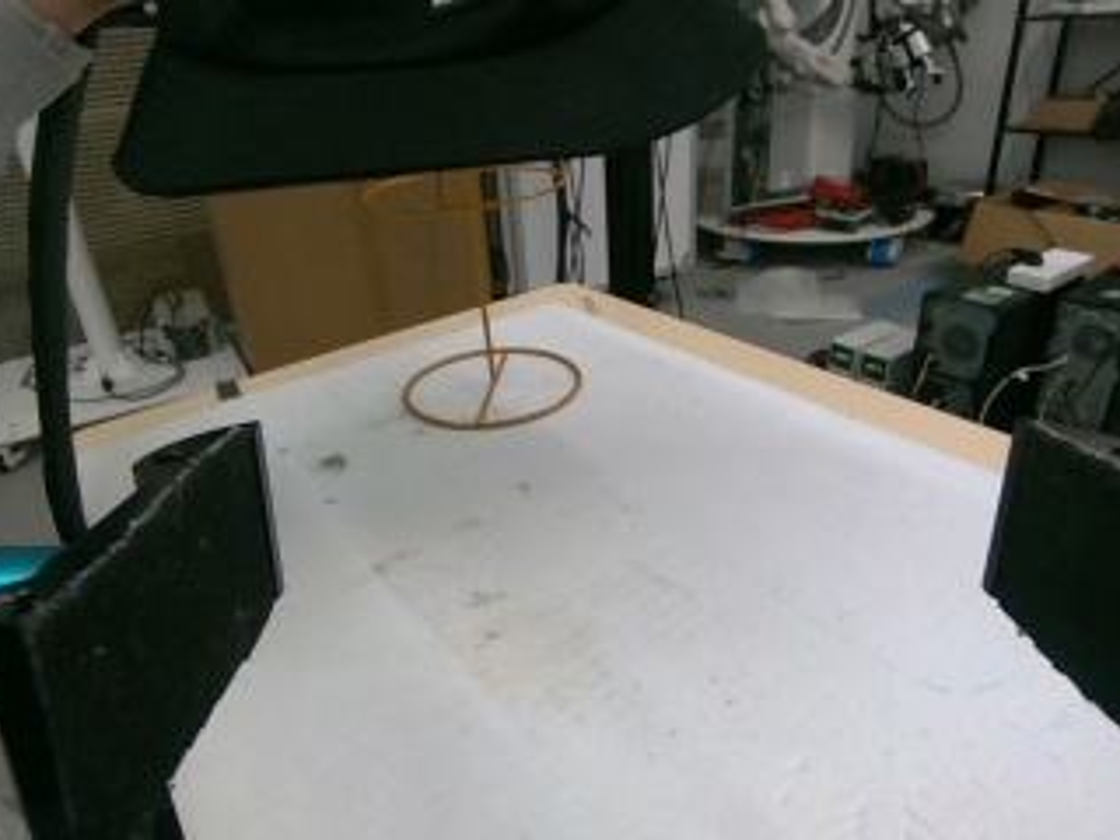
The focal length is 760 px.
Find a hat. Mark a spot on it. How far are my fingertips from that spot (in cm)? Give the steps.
Where the fingertips would meet: pixel (608, 463), depth ≈ 11.2 cm
Hat: pixel (299, 92), depth ≈ 30.9 cm
Forward = object depth - fingertip depth = 30.9 - 11.2 = 19.7 cm
Right of the fingertips ≈ -11.1 cm
Down from the fingertips ≈ -14.0 cm
Total distance = √(forward² + right² + down²) = √(19.7² + (-11.1)² + (-14.0)²) = 26.6 cm
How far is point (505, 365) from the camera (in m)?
0.729
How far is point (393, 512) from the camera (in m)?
0.522
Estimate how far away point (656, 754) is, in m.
0.337
